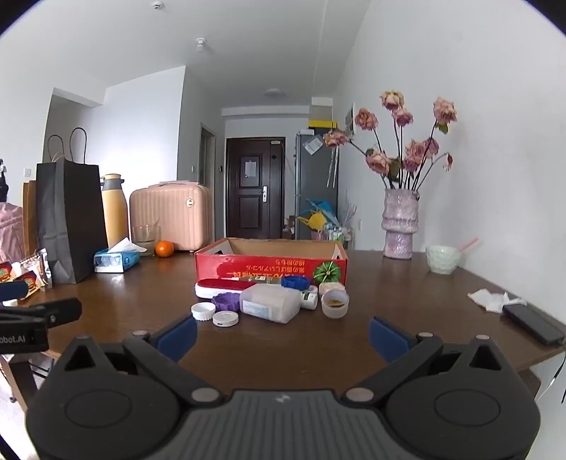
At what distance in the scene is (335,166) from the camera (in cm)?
328.2

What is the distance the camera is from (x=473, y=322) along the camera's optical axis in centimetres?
37.3

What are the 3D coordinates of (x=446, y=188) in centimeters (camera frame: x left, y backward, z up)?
(-61.3, -83.5, 25.4)

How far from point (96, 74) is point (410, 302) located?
13.467 feet

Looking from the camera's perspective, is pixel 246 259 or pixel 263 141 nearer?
pixel 246 259

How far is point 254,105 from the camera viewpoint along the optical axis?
4.331m

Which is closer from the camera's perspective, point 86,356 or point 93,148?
point 86,356

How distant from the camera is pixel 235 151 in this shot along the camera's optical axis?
4926 millimetres

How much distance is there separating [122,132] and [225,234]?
294.5 centimetres

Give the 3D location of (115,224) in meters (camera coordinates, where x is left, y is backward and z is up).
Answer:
(0.658, -0.872, 0.121)

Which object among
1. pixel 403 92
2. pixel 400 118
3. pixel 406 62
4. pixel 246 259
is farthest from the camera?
pixel 403 92

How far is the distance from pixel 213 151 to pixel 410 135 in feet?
12.735

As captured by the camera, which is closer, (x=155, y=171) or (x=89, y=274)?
(x=89, y=274)

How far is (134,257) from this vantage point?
0.701m

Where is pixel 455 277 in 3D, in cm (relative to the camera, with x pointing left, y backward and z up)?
(-49.1, -64.0, -6.1)

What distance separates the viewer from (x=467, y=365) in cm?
6.1

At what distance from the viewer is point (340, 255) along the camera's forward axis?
635mm

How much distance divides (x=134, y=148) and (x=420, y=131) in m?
3.226

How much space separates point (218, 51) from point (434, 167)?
2848 mm

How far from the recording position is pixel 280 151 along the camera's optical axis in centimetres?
491.4

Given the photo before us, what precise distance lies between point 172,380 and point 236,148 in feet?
17.732

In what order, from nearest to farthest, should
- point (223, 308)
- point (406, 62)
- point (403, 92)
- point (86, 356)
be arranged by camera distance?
point (86, 356) → point (223, 308) → point (406, 62) → point (403, 92)

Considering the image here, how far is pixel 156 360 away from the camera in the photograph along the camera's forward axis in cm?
6.9
